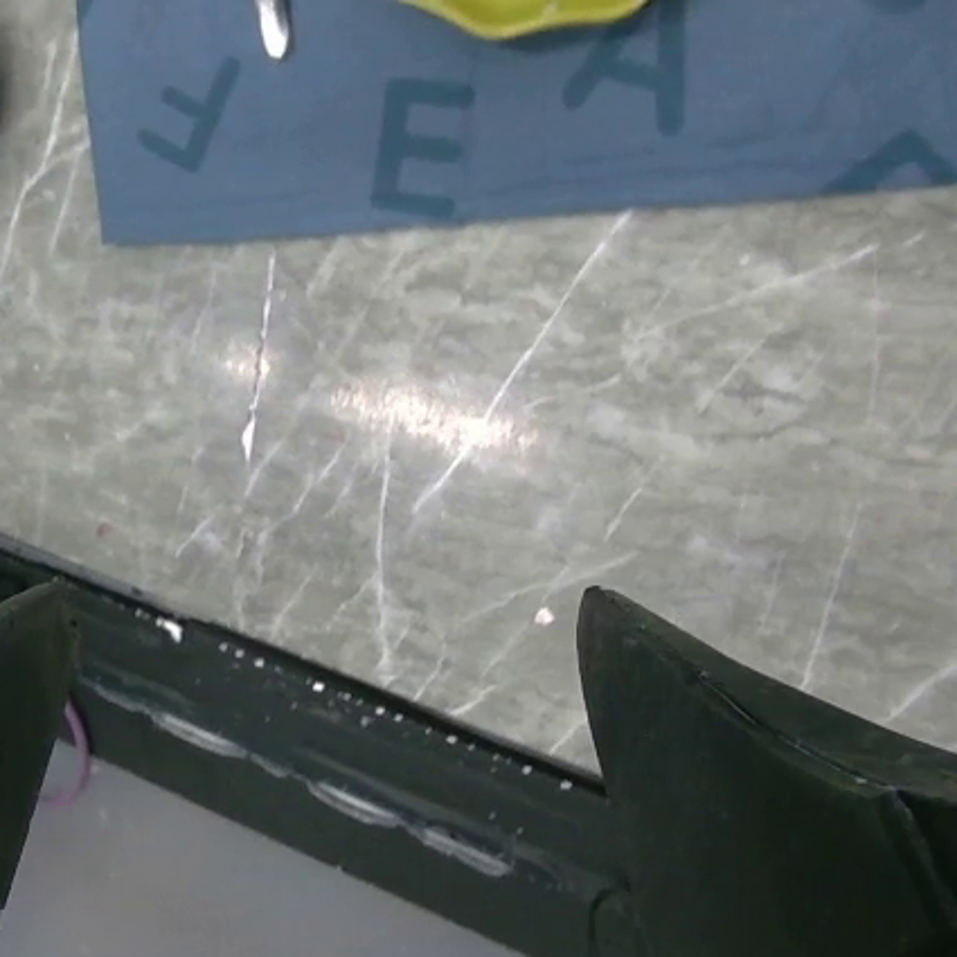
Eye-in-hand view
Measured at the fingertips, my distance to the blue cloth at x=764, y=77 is 30 centimeters.
